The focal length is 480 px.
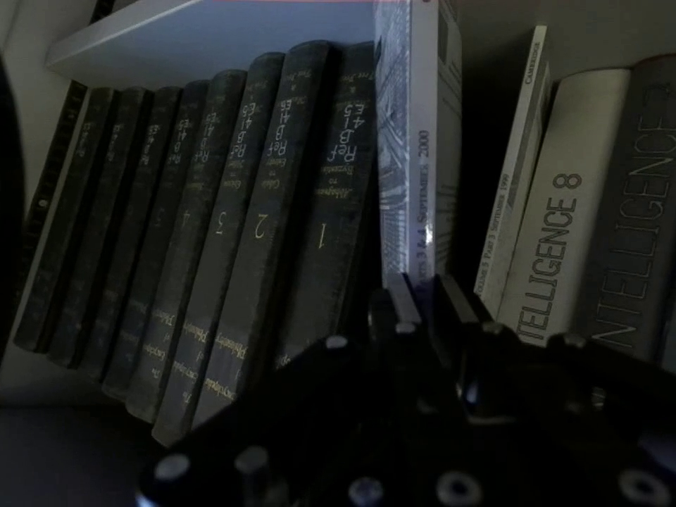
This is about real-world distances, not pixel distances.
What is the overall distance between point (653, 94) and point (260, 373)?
0.264m

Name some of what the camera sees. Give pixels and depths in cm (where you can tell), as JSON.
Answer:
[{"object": "slim white journal", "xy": [514, 163], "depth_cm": 23.5}, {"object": "black cable", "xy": [10, 213]}]

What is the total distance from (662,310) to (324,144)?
0.204 meters

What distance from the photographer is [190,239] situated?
37.8 cm

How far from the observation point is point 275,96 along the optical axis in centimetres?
34.5

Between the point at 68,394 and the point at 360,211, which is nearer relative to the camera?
the point at 360,211

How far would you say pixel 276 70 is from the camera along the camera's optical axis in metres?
0.345

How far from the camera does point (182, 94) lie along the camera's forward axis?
0.446 meters

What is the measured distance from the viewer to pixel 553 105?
0.291 m

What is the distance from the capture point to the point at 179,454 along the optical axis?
8.6 centimetres

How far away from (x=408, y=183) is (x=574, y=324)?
0.146 m

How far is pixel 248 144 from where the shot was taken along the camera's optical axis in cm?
34.4

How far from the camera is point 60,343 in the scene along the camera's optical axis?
1.515 feet

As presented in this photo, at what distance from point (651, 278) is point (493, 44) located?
0.149 metres

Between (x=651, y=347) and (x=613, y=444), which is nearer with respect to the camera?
(x=613, y=444)

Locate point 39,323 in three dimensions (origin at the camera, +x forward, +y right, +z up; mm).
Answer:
(480, -300, -70)

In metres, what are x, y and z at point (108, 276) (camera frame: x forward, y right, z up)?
(0.456, -0.219, -0.022)

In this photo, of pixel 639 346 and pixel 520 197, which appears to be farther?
pixel 520 197
